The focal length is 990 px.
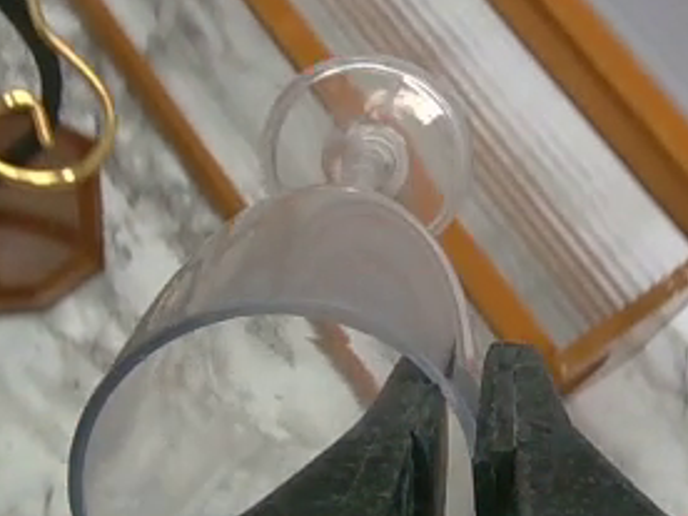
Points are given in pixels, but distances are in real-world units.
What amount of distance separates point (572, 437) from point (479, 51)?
666mm

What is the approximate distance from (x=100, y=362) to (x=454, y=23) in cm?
35.8

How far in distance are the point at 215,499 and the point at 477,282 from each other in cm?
32.6

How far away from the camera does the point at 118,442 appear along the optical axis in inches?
6.14

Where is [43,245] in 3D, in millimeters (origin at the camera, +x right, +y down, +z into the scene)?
(-175, -8, 622)

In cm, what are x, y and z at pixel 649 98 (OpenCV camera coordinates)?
(12.0, -6.3, 37.3)

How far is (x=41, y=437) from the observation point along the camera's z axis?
0.587m

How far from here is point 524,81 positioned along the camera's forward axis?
732mm

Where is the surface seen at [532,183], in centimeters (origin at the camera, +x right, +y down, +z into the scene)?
(13.5, -5.4, 69.3)

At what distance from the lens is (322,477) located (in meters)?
0.095

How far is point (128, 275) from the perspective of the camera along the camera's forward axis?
63.4cm

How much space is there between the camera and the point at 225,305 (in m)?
0.144

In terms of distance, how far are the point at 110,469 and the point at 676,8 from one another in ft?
1.166

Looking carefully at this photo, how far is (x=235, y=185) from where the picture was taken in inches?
26.34

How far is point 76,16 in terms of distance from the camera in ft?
2.339

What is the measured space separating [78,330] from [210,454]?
46.6cm

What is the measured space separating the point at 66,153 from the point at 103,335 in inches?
4.73

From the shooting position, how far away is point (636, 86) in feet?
1.228
